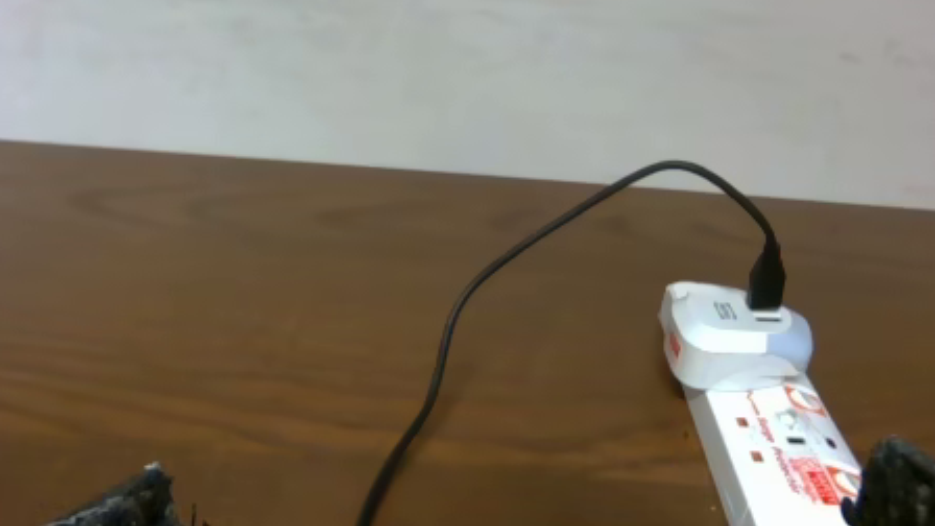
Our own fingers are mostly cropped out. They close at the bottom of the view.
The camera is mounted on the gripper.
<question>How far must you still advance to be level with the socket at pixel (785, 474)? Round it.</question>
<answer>In the gripper's forward direction, the gap from the tips to the socket at pixel (785, 474) measures 6 inches.</answer>
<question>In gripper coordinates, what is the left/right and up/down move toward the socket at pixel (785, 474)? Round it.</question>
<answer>To center the socket at pixel (785, 474) on the tool axis, the gripper moves 5 inches to the right and 5 inches down.</answer>
